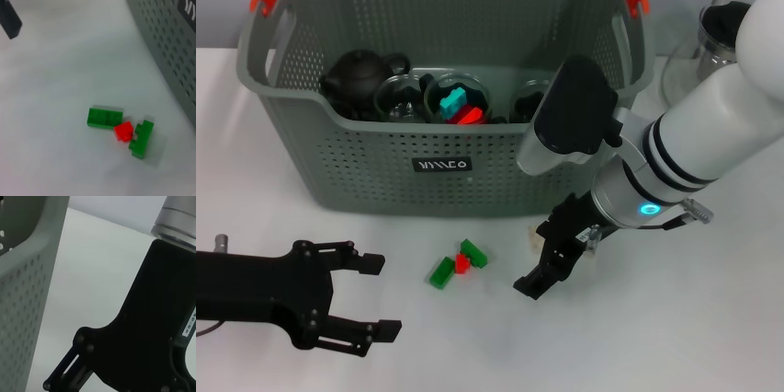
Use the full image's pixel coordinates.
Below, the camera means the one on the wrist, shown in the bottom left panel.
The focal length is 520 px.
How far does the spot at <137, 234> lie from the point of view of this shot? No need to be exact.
856 millimetres
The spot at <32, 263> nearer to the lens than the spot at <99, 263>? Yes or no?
yes
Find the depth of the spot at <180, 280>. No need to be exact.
295 millimetres
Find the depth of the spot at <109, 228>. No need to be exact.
853 millimetres
